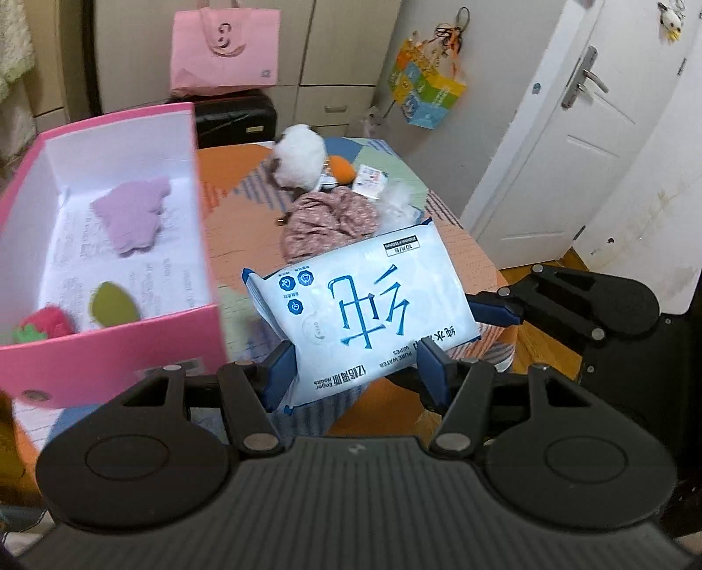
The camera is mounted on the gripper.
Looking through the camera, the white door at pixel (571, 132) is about 31.8 inches away.
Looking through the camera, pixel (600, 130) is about 32.8 inches away.
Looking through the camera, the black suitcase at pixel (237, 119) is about 31.7 inches away.
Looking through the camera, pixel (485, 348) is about 13.5 inches away.
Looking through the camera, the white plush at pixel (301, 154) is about 14.6 inches away.
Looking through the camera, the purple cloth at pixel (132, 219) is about 11.4 inches away.
